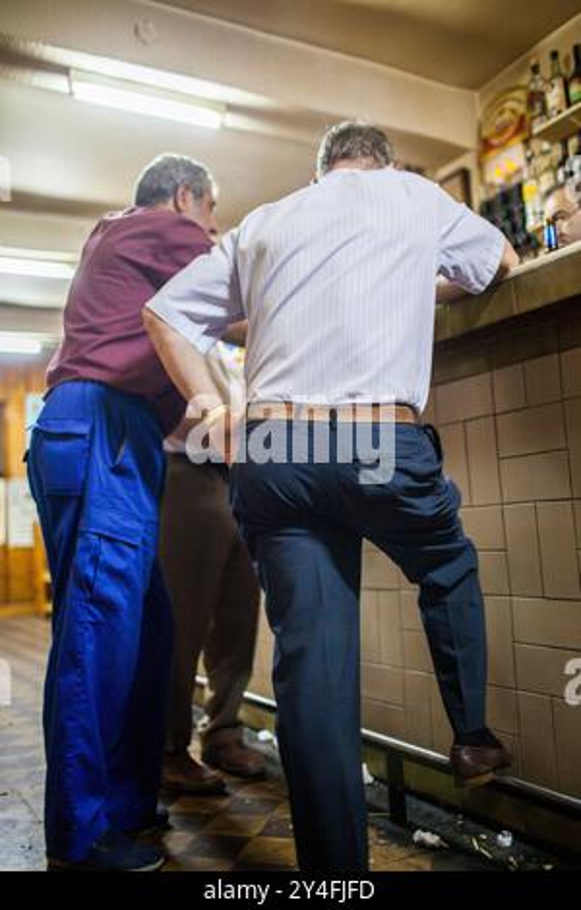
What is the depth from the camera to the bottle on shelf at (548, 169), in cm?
358.0
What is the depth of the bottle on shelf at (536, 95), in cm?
368.2
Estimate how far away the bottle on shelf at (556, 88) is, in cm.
344.5
